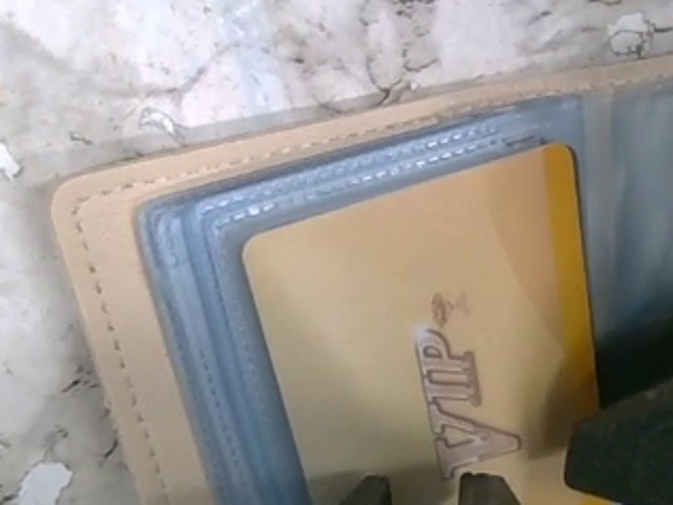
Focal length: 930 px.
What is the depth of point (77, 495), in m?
0.144
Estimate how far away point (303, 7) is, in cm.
13.3
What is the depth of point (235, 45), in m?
0.131
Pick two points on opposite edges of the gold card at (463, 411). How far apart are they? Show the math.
True size ≈ 5.2 cm
Edges: (301, 458), (592, 374)
Size in pixels = √((592 − 301)² + (458 − 374)²) = 303 px
